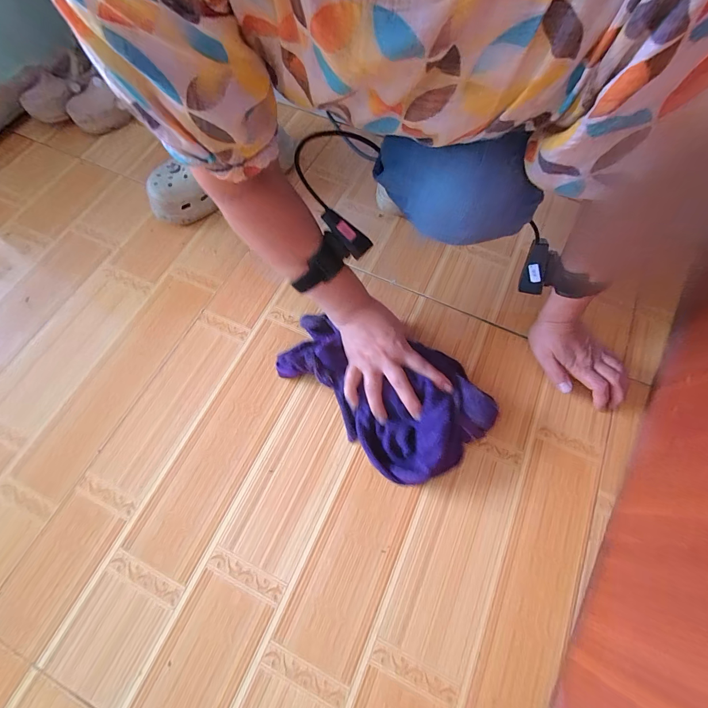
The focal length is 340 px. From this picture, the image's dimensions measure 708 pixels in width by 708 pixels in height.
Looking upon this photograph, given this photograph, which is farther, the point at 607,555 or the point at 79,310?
the point at 79,310

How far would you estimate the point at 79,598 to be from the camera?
409 millimetres

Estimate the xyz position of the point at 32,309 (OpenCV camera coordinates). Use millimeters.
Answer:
(-505, -72, 556)

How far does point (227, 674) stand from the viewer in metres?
0.382

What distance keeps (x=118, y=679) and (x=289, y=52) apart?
0.602 metres

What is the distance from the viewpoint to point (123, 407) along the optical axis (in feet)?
1.595

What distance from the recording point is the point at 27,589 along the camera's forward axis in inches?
16.21

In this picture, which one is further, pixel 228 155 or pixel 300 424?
pixel 300 424

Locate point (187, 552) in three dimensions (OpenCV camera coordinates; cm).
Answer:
(-19.7, 23.6, 42.2)

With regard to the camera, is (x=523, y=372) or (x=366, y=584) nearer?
(x=366, y=584)

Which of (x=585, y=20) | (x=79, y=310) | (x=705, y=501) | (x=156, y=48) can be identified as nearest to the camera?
(x=585, y=20)

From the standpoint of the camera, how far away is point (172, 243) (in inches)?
23.30

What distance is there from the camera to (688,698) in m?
0.256

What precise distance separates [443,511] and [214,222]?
58.9cm

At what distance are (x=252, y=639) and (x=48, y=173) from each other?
87.1cm

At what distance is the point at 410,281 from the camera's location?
0.553 metres

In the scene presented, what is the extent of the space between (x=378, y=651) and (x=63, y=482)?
0.431m

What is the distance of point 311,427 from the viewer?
1.554 feet

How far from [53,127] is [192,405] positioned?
0.702m

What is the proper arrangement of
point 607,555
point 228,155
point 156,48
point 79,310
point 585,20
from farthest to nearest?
1. point 79,310
2. point 607,555
3. point 228,155
4. point 156,48
5. point 585,20

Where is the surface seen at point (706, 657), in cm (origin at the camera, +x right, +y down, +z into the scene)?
(26.7, 22.9, 25.8)

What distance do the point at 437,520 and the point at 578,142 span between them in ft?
1.341

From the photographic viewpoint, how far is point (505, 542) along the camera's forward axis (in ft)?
1.390
